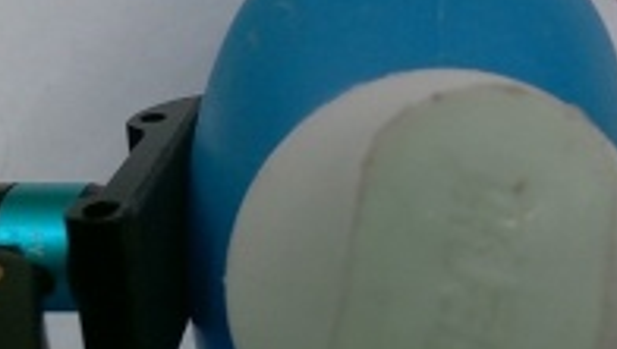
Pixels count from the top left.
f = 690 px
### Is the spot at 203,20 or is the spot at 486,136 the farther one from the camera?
The spot at 203,20

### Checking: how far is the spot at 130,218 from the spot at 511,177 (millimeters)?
Approx. 43 mm

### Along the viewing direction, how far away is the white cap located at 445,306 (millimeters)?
Approx. 61 mm

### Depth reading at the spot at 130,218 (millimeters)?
Approx. 78 mm

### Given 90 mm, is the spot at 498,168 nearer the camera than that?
Yes

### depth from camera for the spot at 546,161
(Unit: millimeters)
Approx. 60 mm

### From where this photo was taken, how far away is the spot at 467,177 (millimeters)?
Approx. 60 mm

